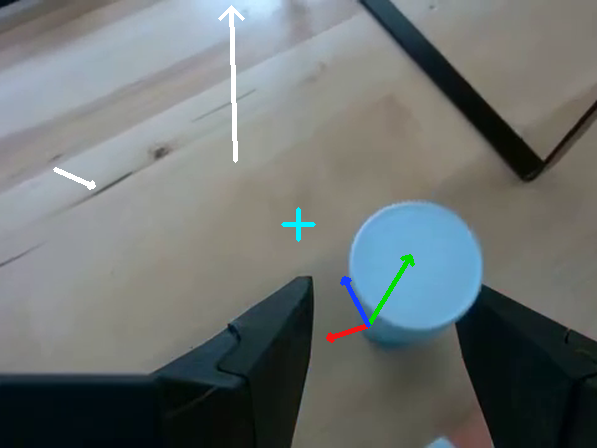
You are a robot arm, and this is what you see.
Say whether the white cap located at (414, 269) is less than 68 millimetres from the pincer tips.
yes

